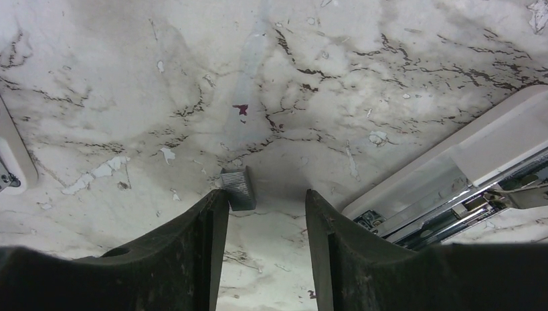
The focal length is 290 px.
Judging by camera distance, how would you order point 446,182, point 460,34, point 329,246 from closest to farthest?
point 329,246, point 460,34, point 446,182

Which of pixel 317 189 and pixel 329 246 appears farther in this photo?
pixel 317 189

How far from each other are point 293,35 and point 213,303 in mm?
110

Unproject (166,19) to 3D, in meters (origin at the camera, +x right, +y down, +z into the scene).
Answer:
(-0.042, -0.053, 0.113)

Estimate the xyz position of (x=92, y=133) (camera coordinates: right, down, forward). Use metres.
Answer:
(-0.090, -0.011, 0.144)

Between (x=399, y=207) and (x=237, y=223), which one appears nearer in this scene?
(x=399, y=207)

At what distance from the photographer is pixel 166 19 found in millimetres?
113

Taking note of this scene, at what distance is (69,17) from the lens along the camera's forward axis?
0.383 ft

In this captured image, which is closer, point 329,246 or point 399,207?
point 329,246

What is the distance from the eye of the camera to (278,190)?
151mm

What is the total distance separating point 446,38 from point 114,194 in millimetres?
177

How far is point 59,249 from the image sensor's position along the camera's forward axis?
196 mm

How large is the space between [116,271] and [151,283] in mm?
15

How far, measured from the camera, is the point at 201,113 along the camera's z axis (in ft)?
0.43

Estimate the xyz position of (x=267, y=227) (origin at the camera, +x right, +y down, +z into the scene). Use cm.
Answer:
(-0.3, 4.1, 16.6)

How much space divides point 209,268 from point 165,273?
42mm

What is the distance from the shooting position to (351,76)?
117mm

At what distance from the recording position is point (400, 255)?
0.215ft

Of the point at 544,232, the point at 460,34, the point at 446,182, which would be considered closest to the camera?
the point at 460,34

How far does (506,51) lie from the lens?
10.7 cm

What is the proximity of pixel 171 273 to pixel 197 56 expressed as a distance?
0.09m

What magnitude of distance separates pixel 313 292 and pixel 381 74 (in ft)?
0.48

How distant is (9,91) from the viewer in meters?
0.14
